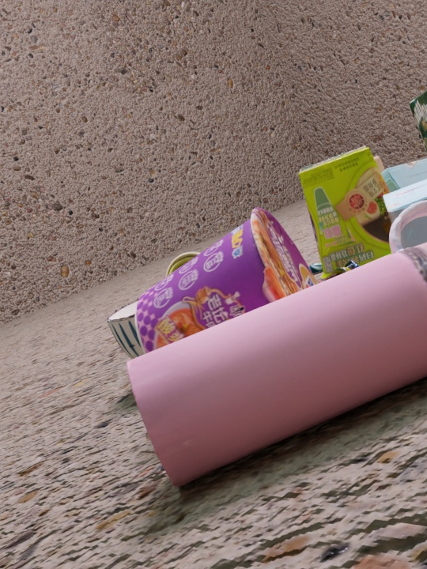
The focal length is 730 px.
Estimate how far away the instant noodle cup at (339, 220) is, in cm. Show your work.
Endpoints: (338, 155), (364, 264)
True size ≈ 12.0 cm
Size in pixels = √((364 - 338)² + (264 - 155)²) = 112 px
Depth = focal length · true size / size in pixels = 730 · 12.0 / 112 = 78.2 cm
